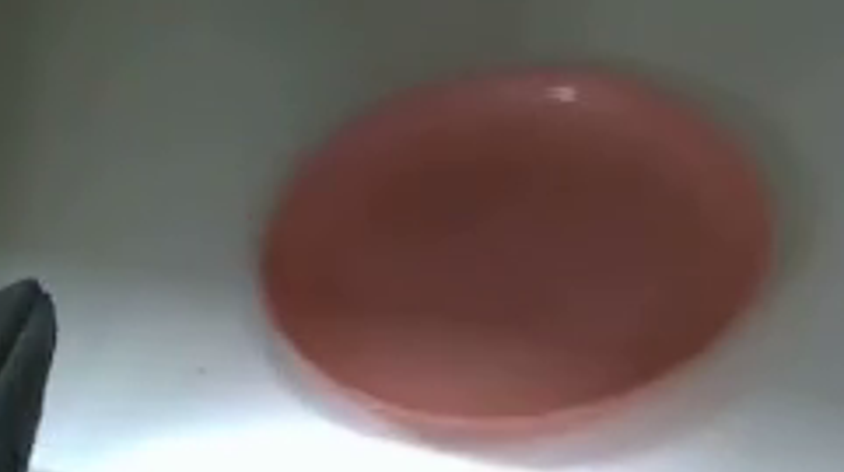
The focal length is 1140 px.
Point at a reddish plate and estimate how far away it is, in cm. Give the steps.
Location: (516, 239)
Opposite edges: (264, 251), (768, 251)
Span in pixels = 768 - 264 = 504 px
Real span ≈ 16.6 cm
Depth = focal length * real span / span in pixels = 1140 * 16.6 / 504 = 37.5 cm
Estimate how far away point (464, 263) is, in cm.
38.0
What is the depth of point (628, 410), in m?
0.34
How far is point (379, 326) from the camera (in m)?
0.37
